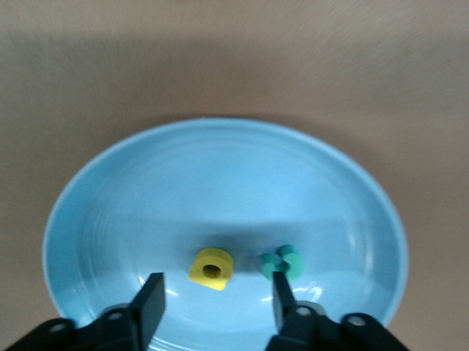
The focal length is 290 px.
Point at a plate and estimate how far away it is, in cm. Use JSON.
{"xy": [219, 175], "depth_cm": 15.4}
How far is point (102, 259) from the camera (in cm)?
17.3
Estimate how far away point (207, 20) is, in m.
0.12
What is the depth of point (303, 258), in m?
0.18
